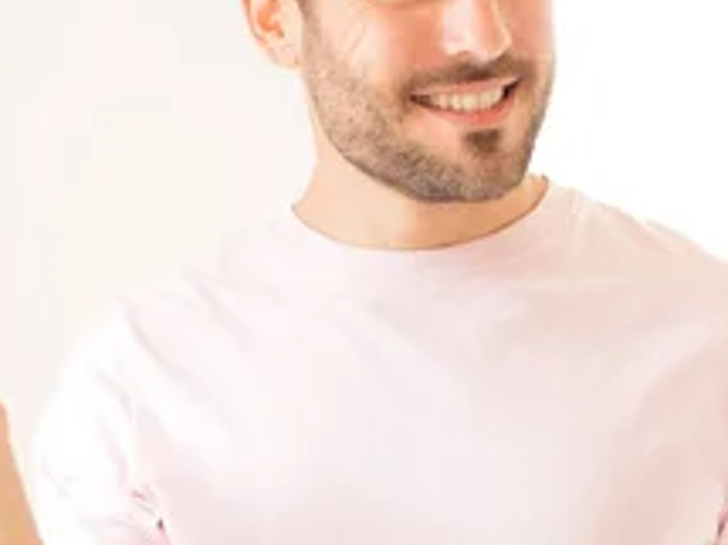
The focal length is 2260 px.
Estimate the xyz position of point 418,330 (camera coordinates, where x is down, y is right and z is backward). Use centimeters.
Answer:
(3, 3, -131)

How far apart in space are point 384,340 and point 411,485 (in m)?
0.09

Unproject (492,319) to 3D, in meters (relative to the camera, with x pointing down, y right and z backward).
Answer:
(0.03, 0.07, -1.31)

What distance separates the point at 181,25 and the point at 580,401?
0.66 metres

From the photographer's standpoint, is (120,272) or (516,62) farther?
(120,272)

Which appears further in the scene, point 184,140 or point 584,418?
point 184,140

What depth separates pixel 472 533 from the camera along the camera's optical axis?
4.15 feet

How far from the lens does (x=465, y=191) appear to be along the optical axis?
1.27 m

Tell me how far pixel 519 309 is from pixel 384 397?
10cm

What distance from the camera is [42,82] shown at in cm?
172

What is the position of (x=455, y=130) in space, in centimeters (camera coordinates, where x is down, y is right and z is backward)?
(-8, 5, -126)

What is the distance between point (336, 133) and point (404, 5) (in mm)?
89

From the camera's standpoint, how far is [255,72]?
1880mm

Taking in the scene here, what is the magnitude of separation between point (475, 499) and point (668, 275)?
0.61 ft

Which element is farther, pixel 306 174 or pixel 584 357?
pixel 306 174

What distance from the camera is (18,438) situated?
5.66 ft

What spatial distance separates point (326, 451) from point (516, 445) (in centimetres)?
11

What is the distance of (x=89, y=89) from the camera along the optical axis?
1754 millimetres

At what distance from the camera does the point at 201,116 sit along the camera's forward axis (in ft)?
6.04

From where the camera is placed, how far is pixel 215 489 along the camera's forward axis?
1.30 metres

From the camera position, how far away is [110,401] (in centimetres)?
134
